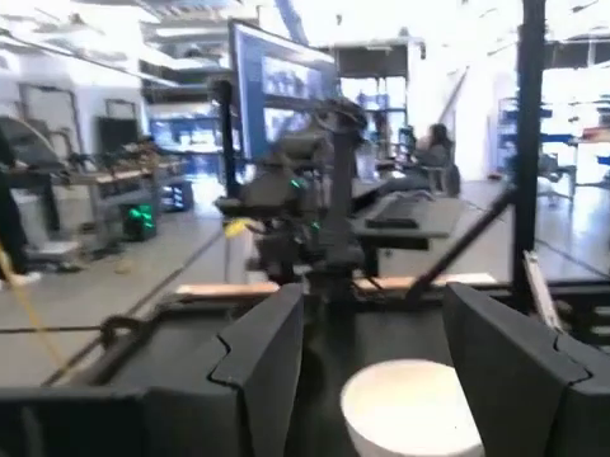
Q1. What's the camera depth reading for the surface at [142, 307]?
1. 1.6 m
2. 3.2 m
A1. 2

Q2. How much distance separates the camera from the surface at [384, 51]?
1. 5.1 m
2. 3.1 m
A2. 1

Q3. How far away from the viewer does the surface at [196, 52] sit?
1. 3.3 m
2. 5.7 m
A3. 2

Q4. Which has the lower depth value, the surface at [196, 47] or the surface at [577, 99]?
1. the surface at [577, 99]
2. the surface at [196, 47]
A4. 1

